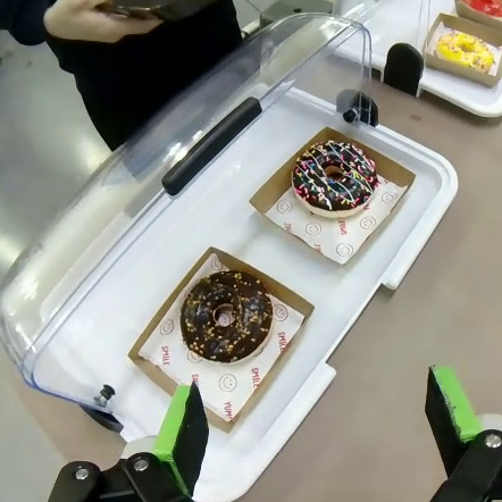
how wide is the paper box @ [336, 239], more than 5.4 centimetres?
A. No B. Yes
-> B
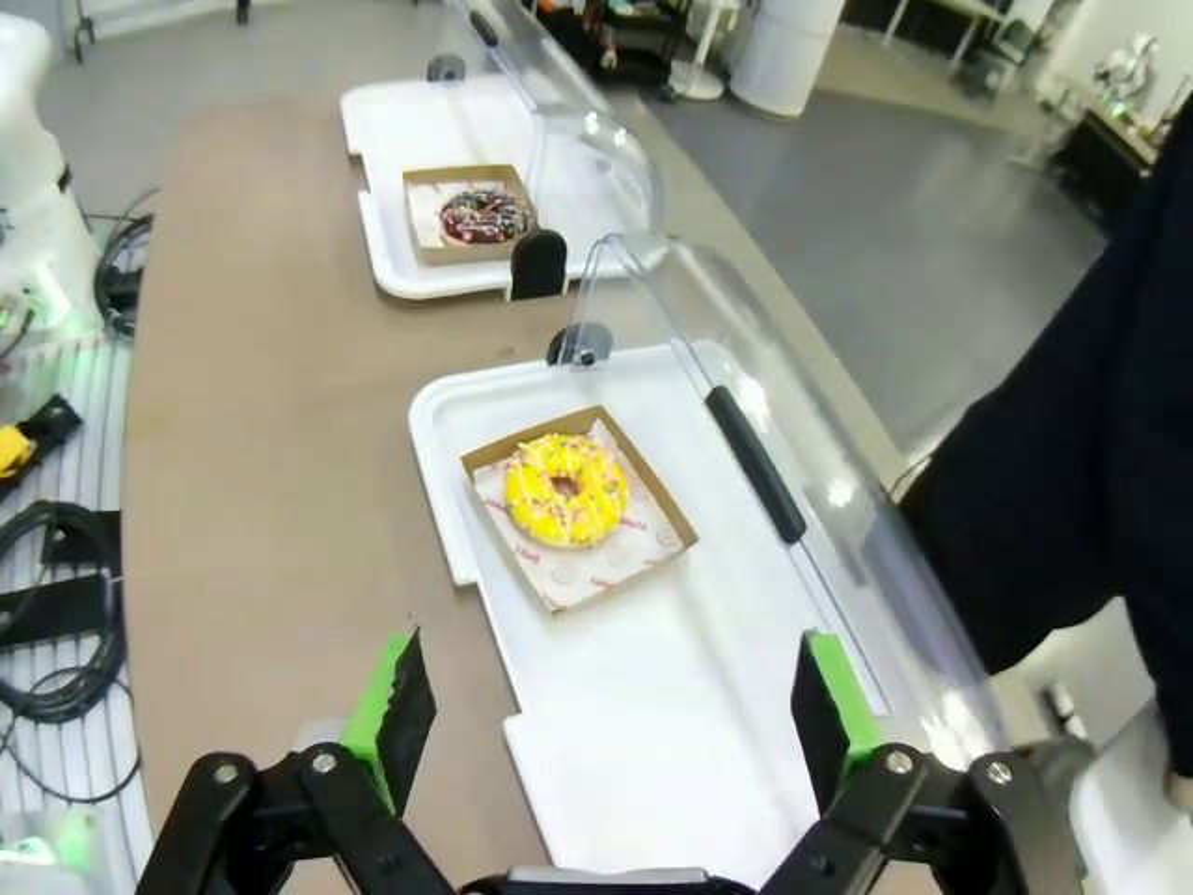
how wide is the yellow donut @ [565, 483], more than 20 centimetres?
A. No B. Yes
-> A
